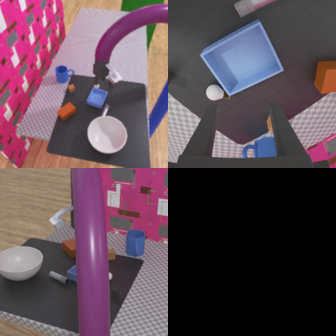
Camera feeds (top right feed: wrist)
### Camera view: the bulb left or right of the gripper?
left

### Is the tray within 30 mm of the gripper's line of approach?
Yes.

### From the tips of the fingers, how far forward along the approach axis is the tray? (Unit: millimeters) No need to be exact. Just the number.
128

